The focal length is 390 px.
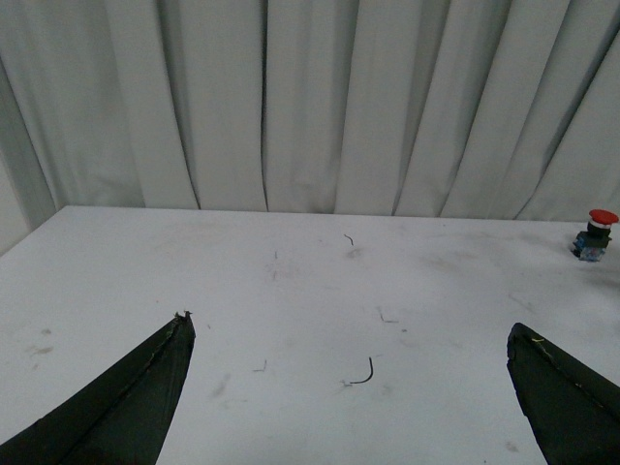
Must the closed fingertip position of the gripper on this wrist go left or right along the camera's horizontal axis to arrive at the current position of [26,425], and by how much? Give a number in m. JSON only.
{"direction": "left", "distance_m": 0.267}

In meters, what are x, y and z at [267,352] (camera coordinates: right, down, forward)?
(-0.047, 0.127, 0.429)

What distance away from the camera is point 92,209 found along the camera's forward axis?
2.290 ft

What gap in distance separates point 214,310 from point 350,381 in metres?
0.193

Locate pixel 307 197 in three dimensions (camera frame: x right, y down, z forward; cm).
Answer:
(-0.5, -7.3, 69.0)

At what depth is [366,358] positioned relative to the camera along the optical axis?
1.393ft

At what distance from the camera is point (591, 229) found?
58.7 centimetres

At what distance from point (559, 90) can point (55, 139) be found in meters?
0.788

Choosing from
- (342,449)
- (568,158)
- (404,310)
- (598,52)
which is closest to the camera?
(342,449)

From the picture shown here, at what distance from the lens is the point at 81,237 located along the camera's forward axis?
61.8 cm

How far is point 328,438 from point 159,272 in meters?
0.335

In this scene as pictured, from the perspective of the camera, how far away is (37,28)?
20.79 inches

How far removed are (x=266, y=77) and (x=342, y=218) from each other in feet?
0.881

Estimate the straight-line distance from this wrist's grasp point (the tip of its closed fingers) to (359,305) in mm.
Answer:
409

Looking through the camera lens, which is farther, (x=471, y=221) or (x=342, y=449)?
(x=471, y=221)

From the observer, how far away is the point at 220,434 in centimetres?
34.4

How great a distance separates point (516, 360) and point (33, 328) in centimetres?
52.4

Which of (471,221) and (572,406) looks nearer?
(572,406)

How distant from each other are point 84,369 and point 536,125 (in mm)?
691

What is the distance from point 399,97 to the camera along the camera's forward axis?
0.567 metres

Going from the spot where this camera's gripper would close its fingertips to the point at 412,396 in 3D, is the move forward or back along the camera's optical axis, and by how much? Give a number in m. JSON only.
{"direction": "forward", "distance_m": 0.283}

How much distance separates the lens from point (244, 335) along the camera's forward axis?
450 mm

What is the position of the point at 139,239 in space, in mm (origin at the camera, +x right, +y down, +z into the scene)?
(-273, 3, 616)

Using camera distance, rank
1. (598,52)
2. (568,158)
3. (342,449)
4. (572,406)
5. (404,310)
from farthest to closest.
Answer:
1. (568,158)
2. (598,52)
3. (404,310)
4. (342,449)
5. (572,406)

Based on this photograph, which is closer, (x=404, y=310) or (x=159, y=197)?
(x=404, y=310)

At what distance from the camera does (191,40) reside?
1.740 ft

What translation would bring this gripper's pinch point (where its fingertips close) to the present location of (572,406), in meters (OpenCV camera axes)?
(0.044, 0.013, -0.024)
